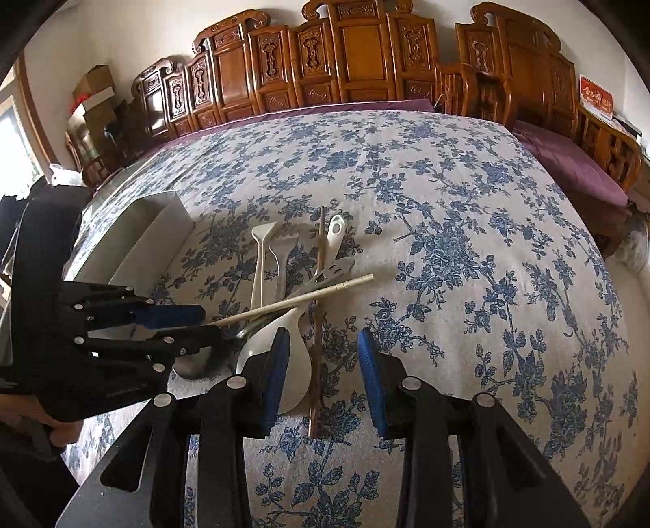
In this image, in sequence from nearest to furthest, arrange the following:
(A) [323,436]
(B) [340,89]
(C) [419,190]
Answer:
(A) [323,436] → (C) [419,190] → (B) [340,89]

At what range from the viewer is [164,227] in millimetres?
240

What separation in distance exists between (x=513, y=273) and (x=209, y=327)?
258 millimetres

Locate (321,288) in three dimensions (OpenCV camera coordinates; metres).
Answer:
(-0.002, 0.011, 0.191)

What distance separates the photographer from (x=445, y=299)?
17.4 centimetres

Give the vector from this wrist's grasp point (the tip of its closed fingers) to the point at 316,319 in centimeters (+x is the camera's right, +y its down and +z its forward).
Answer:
(-0.7, -0.3, 5.4)

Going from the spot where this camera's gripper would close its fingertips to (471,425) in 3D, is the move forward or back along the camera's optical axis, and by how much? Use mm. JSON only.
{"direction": "back", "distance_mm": 72}

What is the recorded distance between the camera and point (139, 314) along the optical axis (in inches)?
5.84

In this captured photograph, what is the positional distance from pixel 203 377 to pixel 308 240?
0.154m

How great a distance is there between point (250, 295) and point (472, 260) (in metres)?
0.197

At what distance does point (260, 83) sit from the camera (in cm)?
100.3

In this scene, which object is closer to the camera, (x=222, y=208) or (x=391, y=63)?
(x=222, y=208)

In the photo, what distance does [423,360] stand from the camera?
0.491 ft

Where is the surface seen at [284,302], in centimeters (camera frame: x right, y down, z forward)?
(-2.9, 2.0, 18.0)

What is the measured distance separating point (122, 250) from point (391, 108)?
3.312ft

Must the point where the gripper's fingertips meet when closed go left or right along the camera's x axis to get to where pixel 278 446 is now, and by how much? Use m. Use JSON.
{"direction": "left", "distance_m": 0.029}

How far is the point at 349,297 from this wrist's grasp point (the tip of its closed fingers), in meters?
0.067

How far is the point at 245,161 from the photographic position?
0.400 metres

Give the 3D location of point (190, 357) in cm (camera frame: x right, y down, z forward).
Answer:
(-10.2, 6.3, 16.4)

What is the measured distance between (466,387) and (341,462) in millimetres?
91

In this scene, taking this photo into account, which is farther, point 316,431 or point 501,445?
point 316,431

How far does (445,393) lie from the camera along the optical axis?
0.433ft

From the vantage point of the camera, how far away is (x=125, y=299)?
14.5 centimetres

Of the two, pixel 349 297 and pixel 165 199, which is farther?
pixel 165 199

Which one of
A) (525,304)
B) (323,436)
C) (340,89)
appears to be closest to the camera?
(323,436)

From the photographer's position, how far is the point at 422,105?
2.652ft

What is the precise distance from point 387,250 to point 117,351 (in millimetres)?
215
